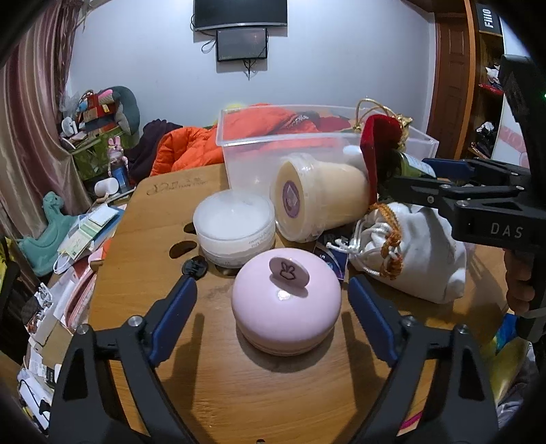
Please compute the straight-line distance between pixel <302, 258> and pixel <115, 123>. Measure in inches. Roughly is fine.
approximately 76 in
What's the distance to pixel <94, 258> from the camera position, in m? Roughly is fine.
approximately 0.44 m
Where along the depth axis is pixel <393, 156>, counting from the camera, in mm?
approximately 145 mm
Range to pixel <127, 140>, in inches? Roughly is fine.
approximately 52 in
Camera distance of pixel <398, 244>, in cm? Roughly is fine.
approximately 10 cm
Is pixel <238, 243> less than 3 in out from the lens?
no
